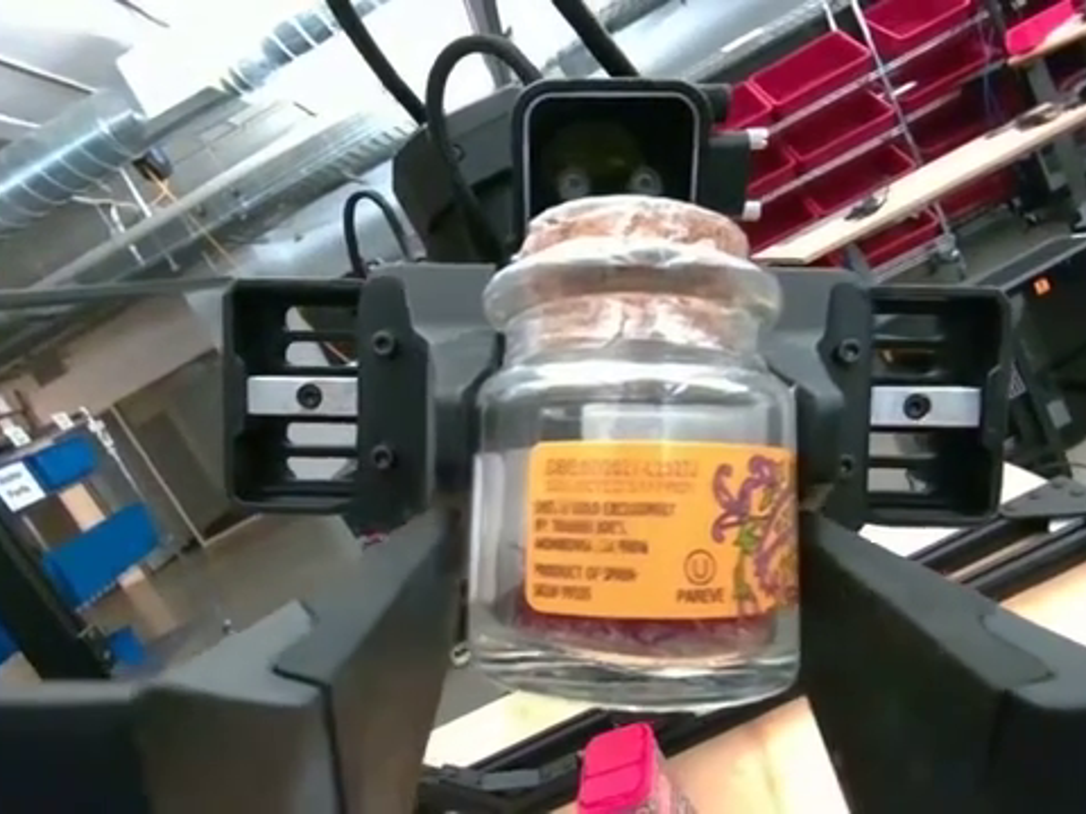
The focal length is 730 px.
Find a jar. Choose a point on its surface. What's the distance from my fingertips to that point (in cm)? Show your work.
Where the fingertips would meet: pixel (618, 531), depth ≈ 10.9 cm
Jar: pixel (632, 512), depth ≈ 8.0 cm
Ahead = object depth − fingertip depth = 8.0 − 10.9 = -2.9 cm
Right of the fingertips ≈ -0.1 cm
Down from the fingertips ≈ -0.7 cm
Distance = √(ahead² + right² + down²) = √((-2.9)² + (-0.1)² + (-0.7)²) = 3.0 cm
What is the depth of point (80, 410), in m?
4.369
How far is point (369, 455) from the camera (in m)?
0.162
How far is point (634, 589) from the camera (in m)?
0.080
